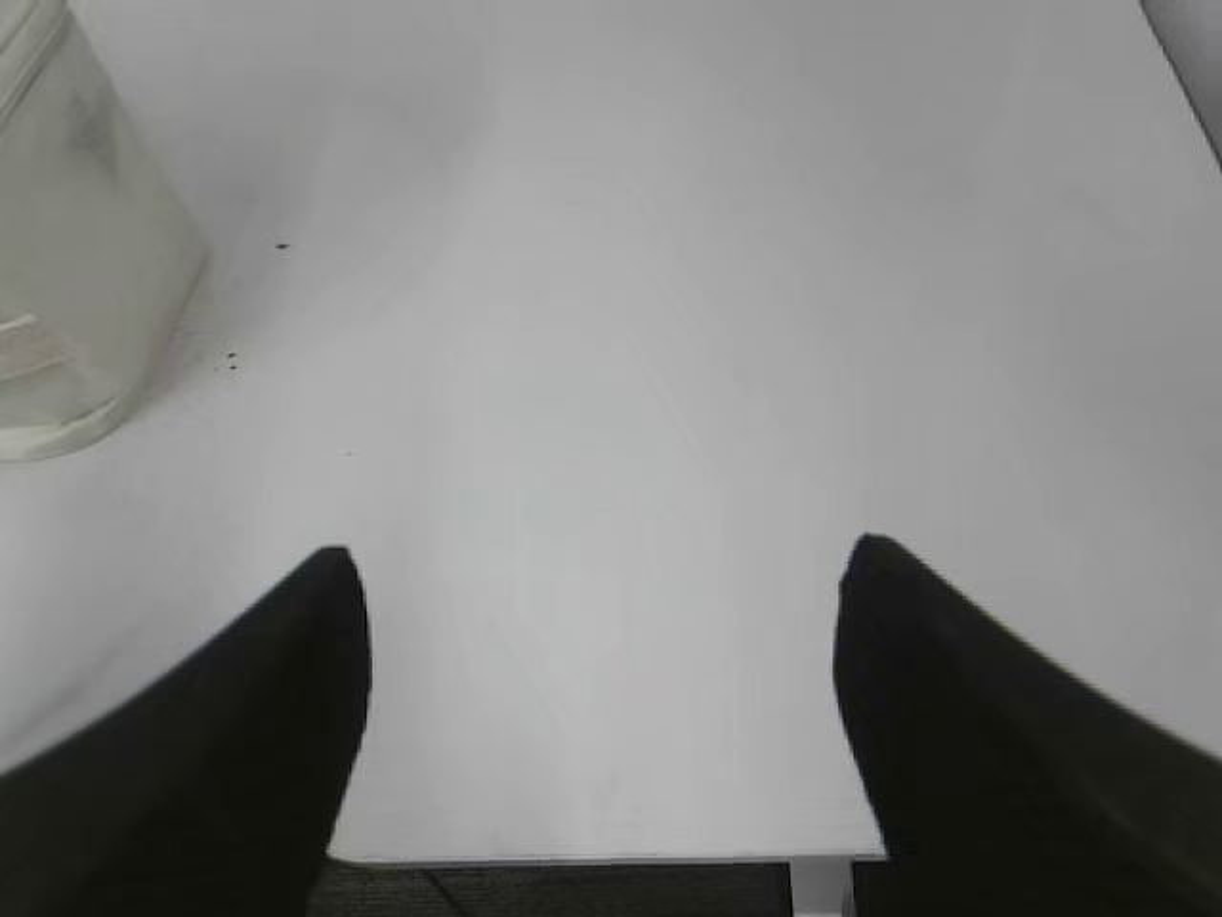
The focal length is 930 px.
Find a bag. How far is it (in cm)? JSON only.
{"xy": [69, 251], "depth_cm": 34.1}
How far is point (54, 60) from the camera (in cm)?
31.9
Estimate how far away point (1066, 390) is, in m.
0.39
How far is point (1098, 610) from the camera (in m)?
0.34
